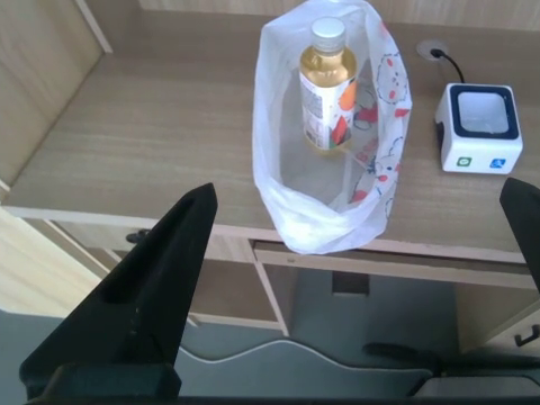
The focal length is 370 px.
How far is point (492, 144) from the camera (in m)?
0.457
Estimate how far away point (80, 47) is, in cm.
58.1
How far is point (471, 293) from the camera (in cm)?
96.7
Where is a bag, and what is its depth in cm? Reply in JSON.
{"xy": [326, 192], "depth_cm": 47.9}
